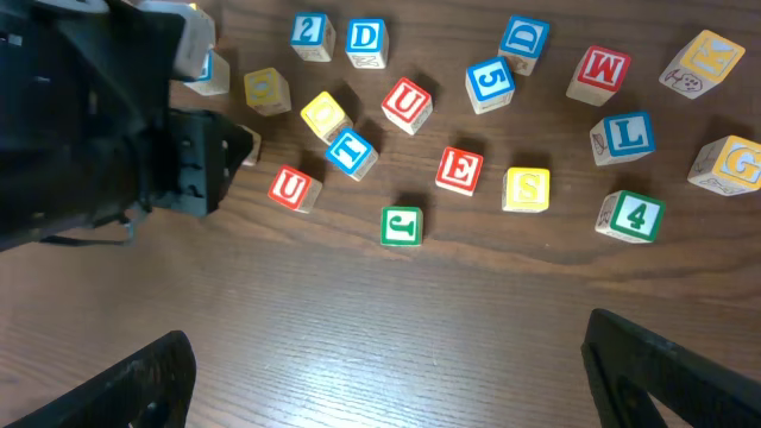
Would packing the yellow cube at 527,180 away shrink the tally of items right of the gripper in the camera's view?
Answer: Yes
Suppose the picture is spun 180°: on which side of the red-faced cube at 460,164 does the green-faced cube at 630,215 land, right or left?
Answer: Left
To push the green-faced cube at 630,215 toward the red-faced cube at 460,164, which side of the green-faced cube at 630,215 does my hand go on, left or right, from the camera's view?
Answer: Right
